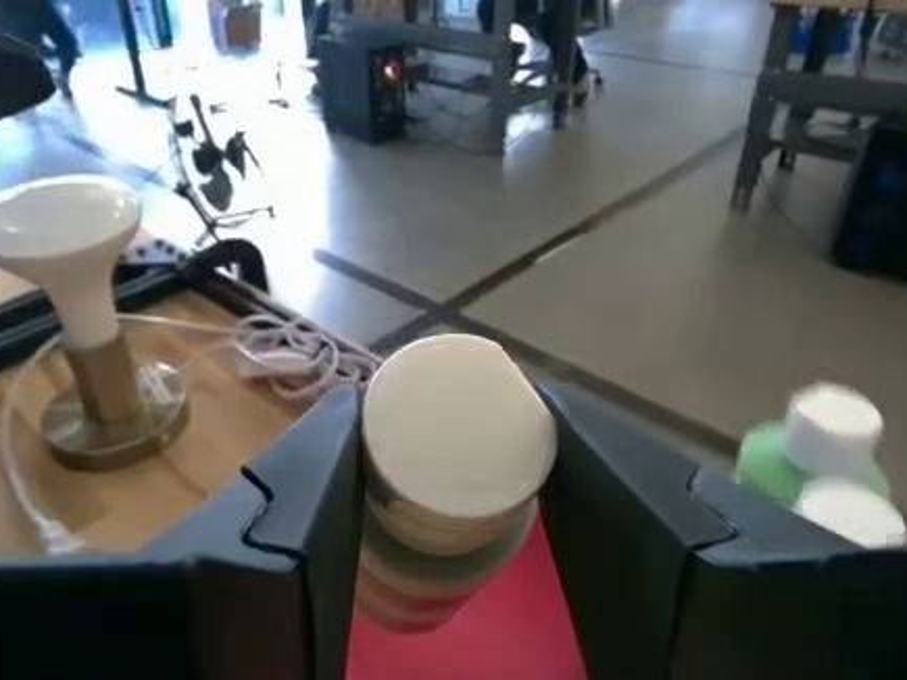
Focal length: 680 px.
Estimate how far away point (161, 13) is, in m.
4.40
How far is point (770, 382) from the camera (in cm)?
184.9
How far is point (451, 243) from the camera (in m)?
2.63
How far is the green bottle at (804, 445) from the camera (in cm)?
23.3
